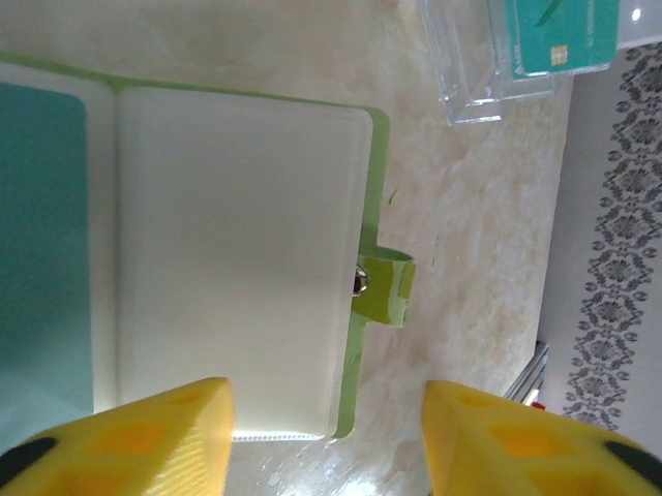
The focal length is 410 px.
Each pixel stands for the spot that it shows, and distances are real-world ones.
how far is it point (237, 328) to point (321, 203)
about 0.04 m
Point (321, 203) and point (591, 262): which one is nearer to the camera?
point (321, 203)
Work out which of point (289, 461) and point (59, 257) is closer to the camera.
point (59, 257)
